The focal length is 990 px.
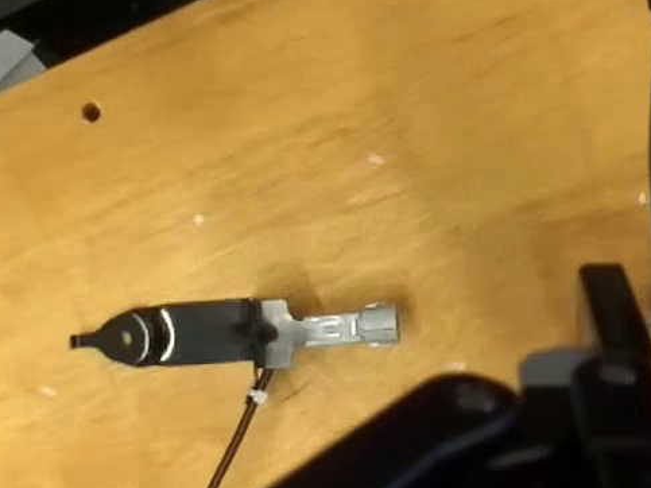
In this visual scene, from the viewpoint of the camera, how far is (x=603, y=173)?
0.433 meters

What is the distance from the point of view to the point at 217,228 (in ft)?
1.522

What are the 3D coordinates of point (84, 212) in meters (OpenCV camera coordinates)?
(-0.108, -0.014, 0.475)

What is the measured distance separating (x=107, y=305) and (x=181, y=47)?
122 mm

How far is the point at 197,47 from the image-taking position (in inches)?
18.49

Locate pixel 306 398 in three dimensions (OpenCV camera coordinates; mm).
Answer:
(-7, 70, 453)

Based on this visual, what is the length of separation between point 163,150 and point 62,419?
130 millimetres

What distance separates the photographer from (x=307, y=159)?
1.502 feet

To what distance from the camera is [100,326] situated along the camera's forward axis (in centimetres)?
47.1

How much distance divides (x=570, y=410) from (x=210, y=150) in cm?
35.9

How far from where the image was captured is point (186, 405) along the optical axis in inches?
18.22

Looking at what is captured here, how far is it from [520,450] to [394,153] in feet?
1.121

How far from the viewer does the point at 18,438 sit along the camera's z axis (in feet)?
1.558

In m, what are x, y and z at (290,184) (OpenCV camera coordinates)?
(-0.015, -0.027, 0.459)

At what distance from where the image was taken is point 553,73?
1.440ft

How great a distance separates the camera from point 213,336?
435 mm

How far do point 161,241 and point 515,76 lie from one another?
0.584 ft

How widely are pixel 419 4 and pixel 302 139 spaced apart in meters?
0.082
